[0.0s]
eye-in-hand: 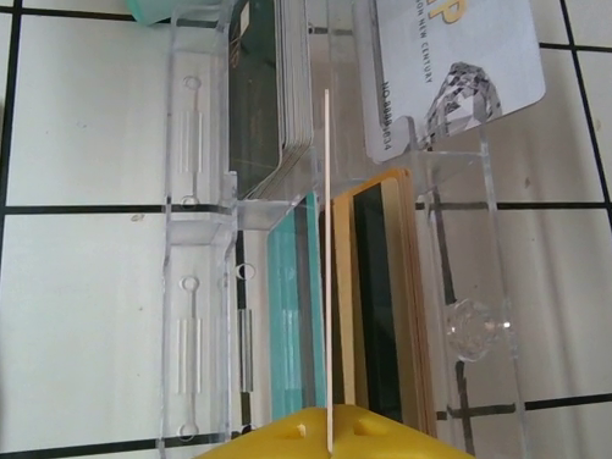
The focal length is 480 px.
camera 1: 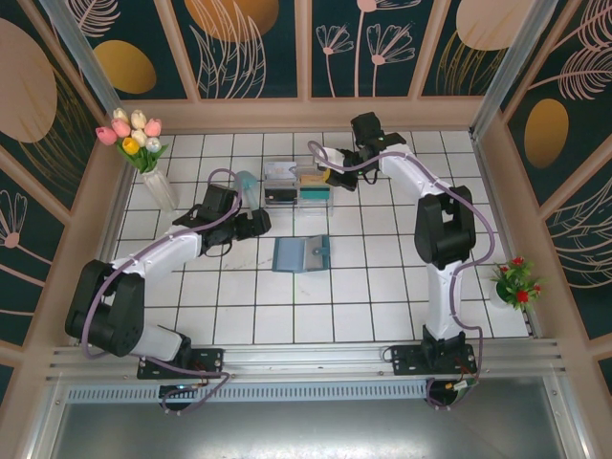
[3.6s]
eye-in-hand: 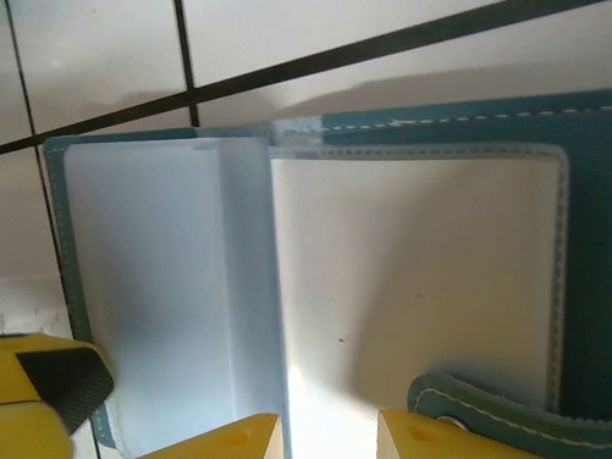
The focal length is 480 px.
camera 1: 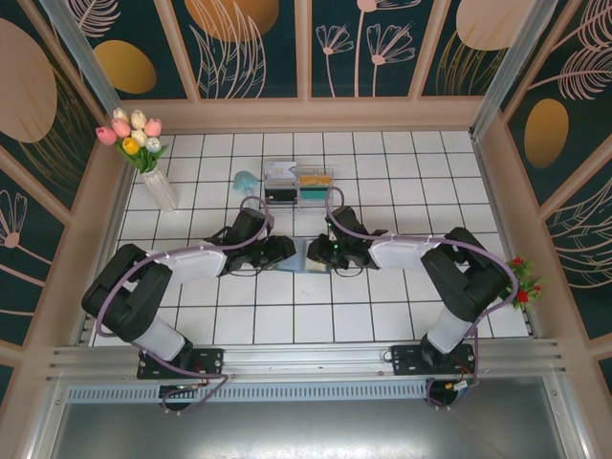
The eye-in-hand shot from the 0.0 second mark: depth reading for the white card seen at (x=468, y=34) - 6 in
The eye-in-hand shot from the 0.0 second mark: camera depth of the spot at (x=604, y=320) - 9 in
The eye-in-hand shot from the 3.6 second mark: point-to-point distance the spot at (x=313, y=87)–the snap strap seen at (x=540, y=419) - 3 in
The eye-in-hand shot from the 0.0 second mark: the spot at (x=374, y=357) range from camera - 5 in
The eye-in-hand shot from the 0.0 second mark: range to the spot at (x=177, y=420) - 8 in
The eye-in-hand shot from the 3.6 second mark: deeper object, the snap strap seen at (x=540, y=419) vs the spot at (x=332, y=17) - the spot at (x=332, y=17)
